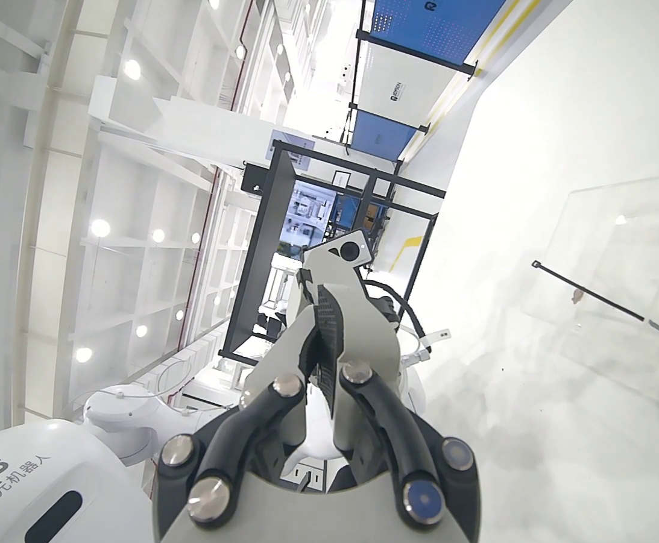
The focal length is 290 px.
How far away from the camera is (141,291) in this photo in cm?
282.4

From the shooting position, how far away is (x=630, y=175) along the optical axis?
21.1cm

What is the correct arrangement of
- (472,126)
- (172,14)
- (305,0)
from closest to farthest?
(472,126) < (172,14) < (305,0)

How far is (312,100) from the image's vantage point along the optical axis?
12.206 ft

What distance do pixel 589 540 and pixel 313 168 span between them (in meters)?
2.628

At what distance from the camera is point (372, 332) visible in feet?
0.320

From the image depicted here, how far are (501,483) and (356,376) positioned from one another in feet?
0.806

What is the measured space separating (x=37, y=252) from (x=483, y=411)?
8.284ft

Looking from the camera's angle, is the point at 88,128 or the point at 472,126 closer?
the point at 472,126

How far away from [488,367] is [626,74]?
29.9 cm

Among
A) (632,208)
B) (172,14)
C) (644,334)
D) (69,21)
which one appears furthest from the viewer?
(172,14)

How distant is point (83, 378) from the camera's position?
7.664 ft

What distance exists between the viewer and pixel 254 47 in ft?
10.239

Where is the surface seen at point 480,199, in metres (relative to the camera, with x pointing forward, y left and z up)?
(0.441, -0.229, 0.112)

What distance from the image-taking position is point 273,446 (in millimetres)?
76

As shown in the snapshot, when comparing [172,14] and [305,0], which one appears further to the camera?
[305,0]

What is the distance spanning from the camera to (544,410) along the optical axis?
0.221 m

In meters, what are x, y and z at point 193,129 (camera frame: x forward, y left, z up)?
(2.177, 1.009, 1.058)

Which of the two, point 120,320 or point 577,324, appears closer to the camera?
point 577,324

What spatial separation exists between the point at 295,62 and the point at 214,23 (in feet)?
3.697

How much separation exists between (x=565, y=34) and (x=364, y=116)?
2.019 m

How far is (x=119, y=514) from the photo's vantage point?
1.058ft

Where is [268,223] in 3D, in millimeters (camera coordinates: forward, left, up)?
(945, 192, 156)
